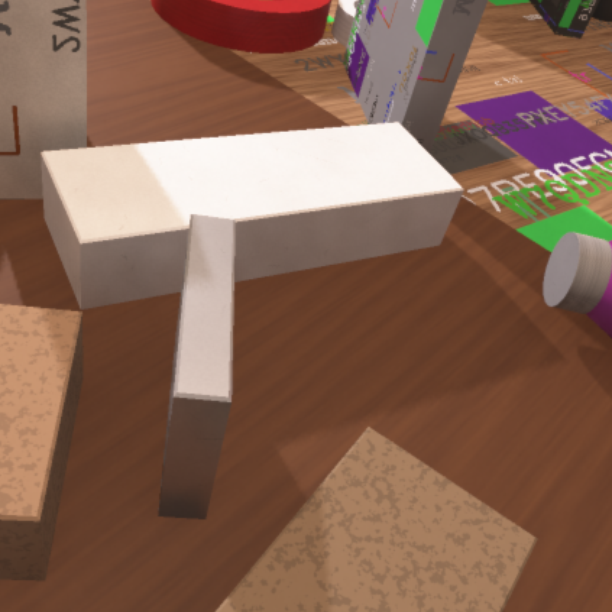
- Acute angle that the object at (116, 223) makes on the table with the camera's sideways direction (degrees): 27
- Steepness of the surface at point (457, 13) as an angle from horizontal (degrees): 90
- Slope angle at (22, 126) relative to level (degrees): 90
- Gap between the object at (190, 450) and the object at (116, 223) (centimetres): 2
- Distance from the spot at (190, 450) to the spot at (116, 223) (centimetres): 9
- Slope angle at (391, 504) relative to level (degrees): 0
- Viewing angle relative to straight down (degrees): 48
